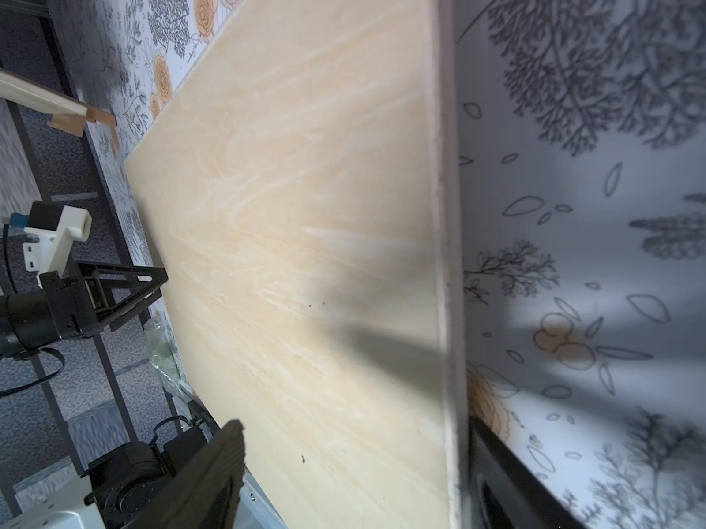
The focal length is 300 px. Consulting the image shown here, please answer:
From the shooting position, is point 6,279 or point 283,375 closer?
point 283,375

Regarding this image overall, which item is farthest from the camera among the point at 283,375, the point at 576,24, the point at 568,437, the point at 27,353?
the point at 27,353

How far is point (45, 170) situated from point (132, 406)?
490mm

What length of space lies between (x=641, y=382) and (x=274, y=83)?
14.6cm

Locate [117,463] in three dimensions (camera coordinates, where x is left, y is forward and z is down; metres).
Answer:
(0.314, 0.387, 0.247)

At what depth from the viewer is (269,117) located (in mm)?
119

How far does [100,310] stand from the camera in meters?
0.309

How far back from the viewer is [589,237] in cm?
8.2

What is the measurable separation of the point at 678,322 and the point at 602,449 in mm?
45

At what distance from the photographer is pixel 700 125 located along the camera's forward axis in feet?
0.211

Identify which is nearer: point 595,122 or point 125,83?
point 595,122

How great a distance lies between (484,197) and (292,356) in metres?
0.115

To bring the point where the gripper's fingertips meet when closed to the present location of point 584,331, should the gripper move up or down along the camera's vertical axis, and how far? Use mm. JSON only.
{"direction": "up", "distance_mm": 33}

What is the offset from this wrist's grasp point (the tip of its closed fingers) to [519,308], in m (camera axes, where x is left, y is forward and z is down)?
(-0.055, 0.003, -0.038)

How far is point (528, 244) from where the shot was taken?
0.300ft

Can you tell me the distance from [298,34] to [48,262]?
373 millimetres

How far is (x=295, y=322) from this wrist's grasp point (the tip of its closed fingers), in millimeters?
61

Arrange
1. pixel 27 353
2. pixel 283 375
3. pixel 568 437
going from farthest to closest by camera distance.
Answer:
pixel 27 353, pixel 283 375, pixel 568 437

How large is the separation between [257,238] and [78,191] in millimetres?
709

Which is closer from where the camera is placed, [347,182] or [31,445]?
[347,182]

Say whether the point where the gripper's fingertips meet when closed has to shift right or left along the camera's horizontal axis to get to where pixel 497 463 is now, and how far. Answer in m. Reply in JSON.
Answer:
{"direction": "right", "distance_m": 0.038}

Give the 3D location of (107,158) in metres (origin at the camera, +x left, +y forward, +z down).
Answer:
(0.443, 0.528, -0.178)

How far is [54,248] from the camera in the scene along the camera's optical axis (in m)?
0.310

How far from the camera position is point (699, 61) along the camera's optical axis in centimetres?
6.3

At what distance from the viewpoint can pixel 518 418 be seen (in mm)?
108

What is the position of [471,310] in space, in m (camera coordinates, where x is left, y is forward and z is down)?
(-0.043, 0.108, 0.016)

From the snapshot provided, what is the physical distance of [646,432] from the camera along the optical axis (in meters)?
0.083
